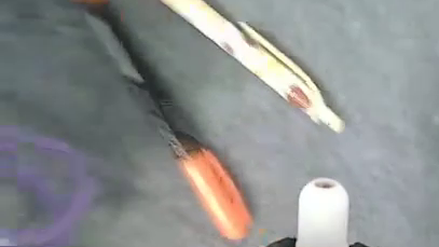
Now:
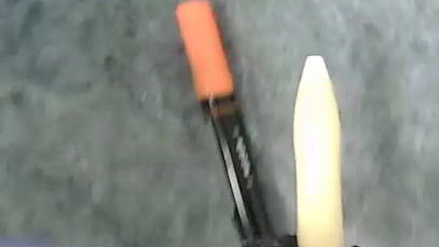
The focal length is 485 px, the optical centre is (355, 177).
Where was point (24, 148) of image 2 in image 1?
out of view
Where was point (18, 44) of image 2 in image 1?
out of view
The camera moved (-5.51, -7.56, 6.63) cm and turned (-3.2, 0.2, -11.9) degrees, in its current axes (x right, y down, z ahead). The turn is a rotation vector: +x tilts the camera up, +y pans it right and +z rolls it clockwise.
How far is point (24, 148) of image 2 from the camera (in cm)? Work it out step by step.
Same point in image 1: out of view, so can't triangulate
Depth by eye ≈ 14.7 cm
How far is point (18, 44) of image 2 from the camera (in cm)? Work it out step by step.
Same point in image 1: out of view, so can't triangulate
Depth by eye ≈ 14.1 cm
